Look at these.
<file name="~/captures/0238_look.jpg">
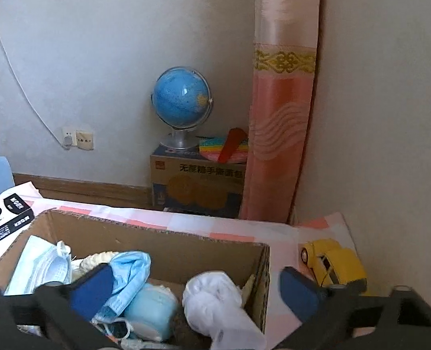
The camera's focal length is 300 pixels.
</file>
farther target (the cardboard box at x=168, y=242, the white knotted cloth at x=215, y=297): cardboard box
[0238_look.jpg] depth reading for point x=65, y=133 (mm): 1268
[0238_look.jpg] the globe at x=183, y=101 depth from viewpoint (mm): 943
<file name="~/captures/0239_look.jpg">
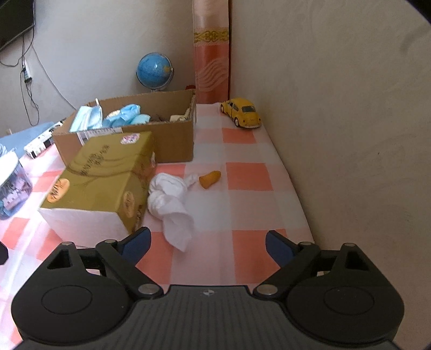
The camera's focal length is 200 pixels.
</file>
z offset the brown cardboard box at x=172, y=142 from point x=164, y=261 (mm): 88
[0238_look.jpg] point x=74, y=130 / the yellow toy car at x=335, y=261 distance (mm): 1272
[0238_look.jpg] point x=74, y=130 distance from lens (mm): 1253
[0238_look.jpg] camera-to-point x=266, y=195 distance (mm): 811
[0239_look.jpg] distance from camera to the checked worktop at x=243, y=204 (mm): 219
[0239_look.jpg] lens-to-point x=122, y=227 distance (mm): 151
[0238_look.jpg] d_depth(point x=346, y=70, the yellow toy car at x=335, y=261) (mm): 186
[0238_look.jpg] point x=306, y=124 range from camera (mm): 724
